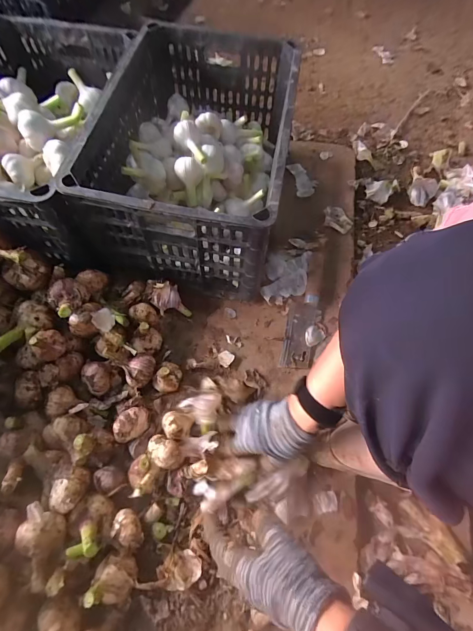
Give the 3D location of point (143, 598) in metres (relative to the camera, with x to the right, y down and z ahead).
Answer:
(-0.113, 0.344, 0.393)

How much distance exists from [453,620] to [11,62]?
112.8cm

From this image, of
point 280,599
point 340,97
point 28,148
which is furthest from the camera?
point 340,97

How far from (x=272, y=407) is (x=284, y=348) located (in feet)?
0.52

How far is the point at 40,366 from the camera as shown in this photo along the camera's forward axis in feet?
1.59

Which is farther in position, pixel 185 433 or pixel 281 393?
pixel 281 393

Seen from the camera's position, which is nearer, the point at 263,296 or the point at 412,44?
the point at 263,296

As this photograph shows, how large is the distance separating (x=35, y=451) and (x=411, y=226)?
79.1 centimetres

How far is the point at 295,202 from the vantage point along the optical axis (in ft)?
2.32

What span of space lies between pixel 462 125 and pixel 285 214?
1.922 feet

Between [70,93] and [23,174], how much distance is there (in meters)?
0.24

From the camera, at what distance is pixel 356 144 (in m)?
0.80

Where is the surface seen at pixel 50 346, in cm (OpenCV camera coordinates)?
(-26.9, 4.5, 46.7)

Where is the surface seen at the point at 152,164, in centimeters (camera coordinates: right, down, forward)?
(-13.8, -24.9, 53.2)

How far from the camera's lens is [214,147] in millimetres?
556

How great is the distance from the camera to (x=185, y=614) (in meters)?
0.39

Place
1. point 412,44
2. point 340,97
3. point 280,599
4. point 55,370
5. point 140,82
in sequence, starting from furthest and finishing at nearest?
point 412,44 → point 340,97 → point 140,82 → point 55,370 → point 280,599

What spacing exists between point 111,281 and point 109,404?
0.23m

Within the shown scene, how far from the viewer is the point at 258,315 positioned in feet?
1.97

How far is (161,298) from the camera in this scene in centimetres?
55.3

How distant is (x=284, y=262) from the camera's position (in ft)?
2.08

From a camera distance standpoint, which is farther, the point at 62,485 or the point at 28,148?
the point at 28,148

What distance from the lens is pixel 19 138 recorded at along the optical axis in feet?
1.80
